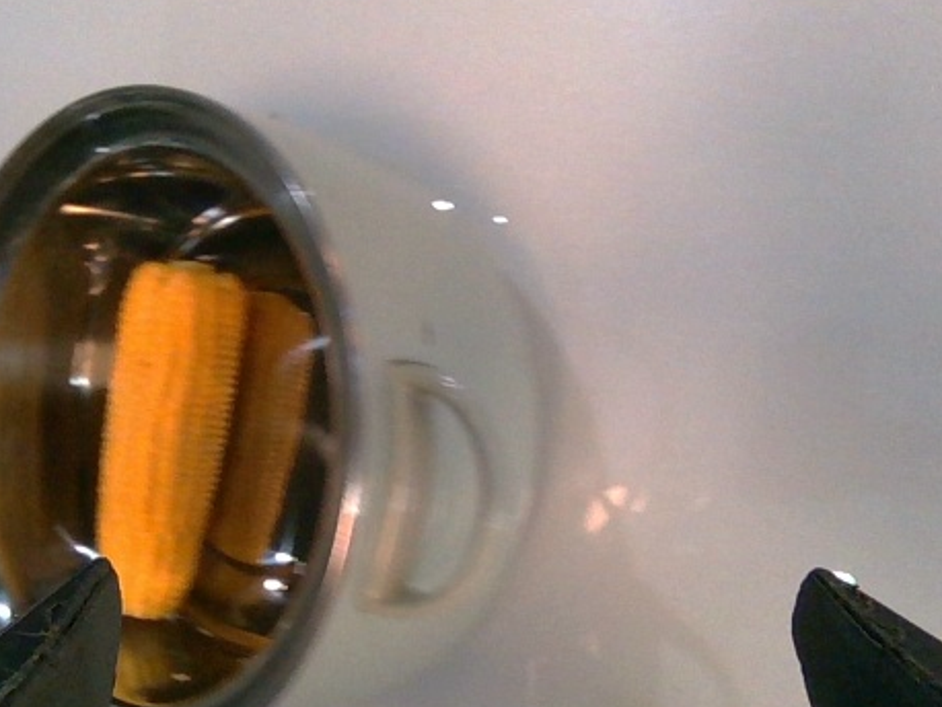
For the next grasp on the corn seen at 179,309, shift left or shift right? left
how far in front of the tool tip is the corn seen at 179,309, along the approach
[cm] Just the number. 20.3
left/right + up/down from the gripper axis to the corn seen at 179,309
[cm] left by 8.5 and down by 4.9
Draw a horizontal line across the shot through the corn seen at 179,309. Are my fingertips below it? yes
